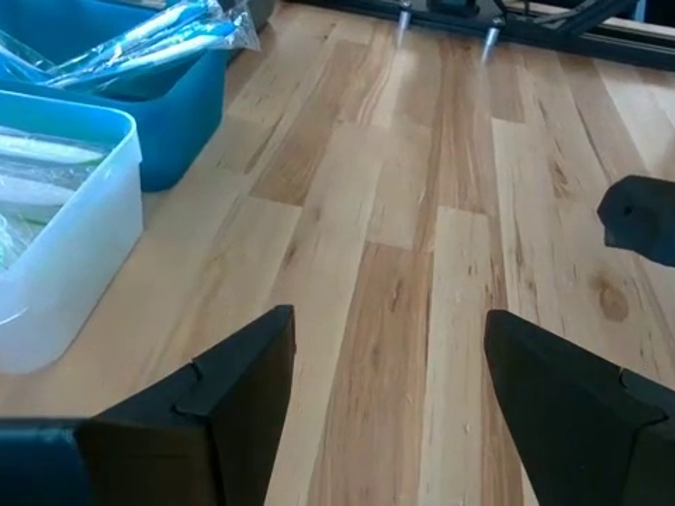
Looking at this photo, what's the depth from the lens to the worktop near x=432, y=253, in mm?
281 millimetres
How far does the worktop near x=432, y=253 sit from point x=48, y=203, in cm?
21 centimetres
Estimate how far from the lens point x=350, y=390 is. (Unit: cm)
21 centimetres
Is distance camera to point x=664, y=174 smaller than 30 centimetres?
No
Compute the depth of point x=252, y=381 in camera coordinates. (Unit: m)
0.07 metres
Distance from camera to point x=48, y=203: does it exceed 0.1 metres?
Yes
